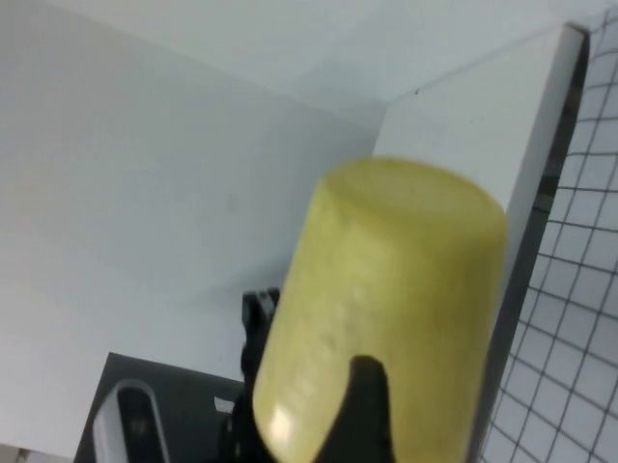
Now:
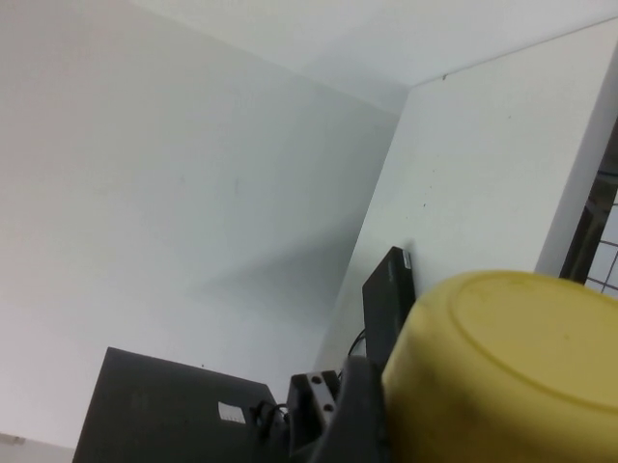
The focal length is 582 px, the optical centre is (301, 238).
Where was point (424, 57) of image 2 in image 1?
[396, 73]
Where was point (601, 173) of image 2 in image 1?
[550, 163]
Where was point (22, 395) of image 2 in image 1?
[29, 404]
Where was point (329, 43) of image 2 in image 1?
[310, 64]
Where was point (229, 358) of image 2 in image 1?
[226, 364]
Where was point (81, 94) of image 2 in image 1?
[82, 117]
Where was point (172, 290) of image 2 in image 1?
[170, 300]
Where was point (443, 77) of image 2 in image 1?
[416, 92]
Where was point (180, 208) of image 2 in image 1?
[176, 222]
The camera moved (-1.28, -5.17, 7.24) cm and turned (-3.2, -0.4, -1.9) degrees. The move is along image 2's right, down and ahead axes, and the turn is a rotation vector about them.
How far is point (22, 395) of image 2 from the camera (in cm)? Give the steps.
In image 1: (29, 404)
Lens distortion: small
With the camera's turn undone = (29, 404) rotated by (3.2, 0.4, 1.9) degrees = (33, 360)
Parallax in y = 360 − 395 = -35 px
Pixels from centre = 360 − 238 = 122 px
Depth = (focal length × move down − pixels from centre × move ahead) / parallax = (582 × (-5.17) − 122 × 7.24) / (-35) = (-3008.94 − 883.28) / (-35) = -3892.22 / (-35) = 111.2 cm
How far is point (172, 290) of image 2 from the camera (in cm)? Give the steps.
In image 1: (170, 300)
Lens distortion: small
With the camera's turn undone = (170, 300) rotated by (3.2, 0.4, 1.9) degrees = (173, 263)
Parallax in y = 263 − 290 = -27 px
Pixels from centre = 263 − 238 = 25 px
Depth = (focal length × move down − pixels from centre × move ahead) / parallax = (582 × (-5.17) − 25 × 7.24) / (-27) = (-3008.94 − 181) / (-27) = -3189.94 / (-27) = 118.1 cm
